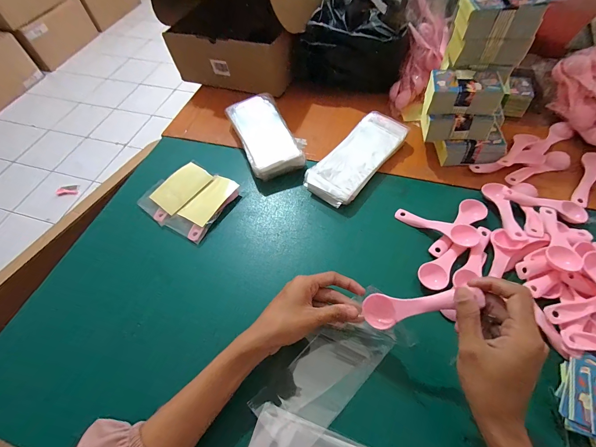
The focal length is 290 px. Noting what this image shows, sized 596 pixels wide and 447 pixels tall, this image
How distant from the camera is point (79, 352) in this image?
39.8 cm

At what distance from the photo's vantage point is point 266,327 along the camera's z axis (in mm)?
295

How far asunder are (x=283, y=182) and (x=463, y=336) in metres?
0.338

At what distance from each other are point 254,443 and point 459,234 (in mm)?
346

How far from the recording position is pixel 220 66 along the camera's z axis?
1.983 ft

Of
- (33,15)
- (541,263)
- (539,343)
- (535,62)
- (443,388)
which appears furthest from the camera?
(33,15)

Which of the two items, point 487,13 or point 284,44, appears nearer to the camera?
point 487,13

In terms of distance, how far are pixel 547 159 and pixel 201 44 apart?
2.118 ft

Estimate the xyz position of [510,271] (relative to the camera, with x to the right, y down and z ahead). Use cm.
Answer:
(27.2, 6.2, 36.7)

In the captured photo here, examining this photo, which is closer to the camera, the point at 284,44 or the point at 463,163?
the point at 463,163

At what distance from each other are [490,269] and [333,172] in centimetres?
25.8

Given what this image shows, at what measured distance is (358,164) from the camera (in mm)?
473

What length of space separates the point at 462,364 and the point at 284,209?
0.310m

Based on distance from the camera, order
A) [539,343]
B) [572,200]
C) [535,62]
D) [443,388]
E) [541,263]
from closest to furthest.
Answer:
[539,343] → [443,388] → [541,263] → [572,200] → [535,62]

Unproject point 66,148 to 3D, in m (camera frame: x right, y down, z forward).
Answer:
(-1.420, -0.461, 1.805)

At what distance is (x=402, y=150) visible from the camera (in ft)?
1.664

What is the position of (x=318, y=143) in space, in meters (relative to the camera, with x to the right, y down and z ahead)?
(0.038, -0.151, 0.546)

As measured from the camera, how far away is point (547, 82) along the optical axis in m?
0.508

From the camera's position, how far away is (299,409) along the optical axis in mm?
297

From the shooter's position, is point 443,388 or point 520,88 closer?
point 443,388

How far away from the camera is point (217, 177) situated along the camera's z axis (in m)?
0.494

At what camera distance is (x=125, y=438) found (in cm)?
25.4

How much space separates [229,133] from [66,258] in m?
0.336
